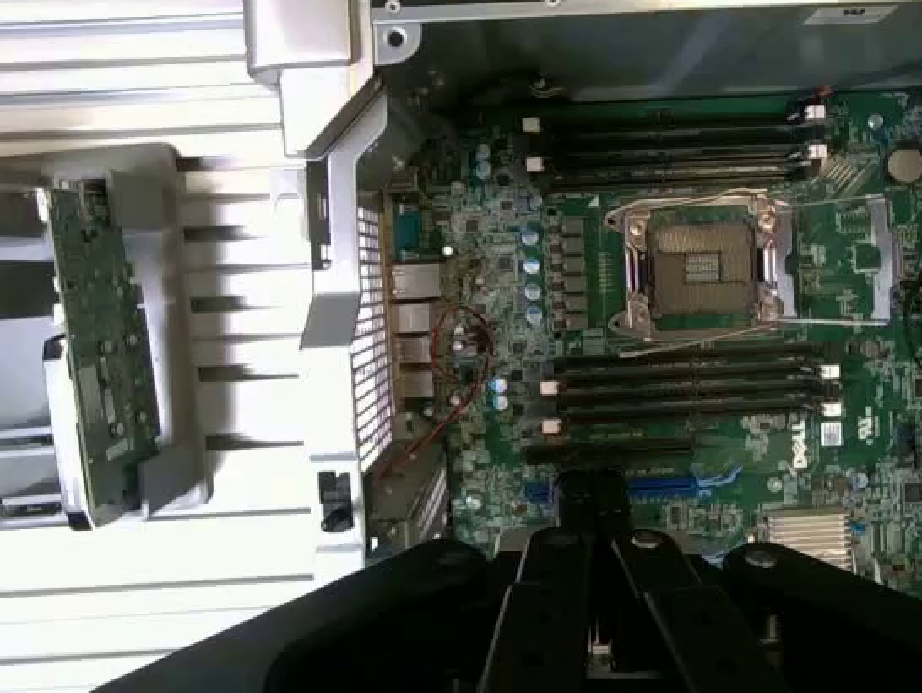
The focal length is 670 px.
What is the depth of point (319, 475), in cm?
21.3
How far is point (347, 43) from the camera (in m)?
0.21
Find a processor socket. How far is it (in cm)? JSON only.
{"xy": [703, 266], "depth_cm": 35.9}
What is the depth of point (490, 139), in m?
0.36
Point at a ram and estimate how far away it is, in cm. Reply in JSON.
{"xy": [102, 342], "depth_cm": 31.6}
